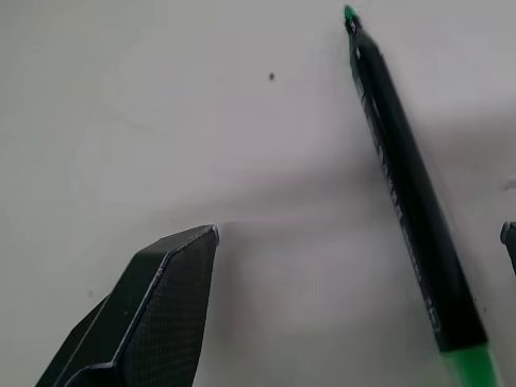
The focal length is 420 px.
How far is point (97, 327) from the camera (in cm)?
6.2
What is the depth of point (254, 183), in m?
0.125
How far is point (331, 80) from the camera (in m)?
0.138
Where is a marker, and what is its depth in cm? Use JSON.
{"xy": [461, 338], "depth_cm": 10.0}
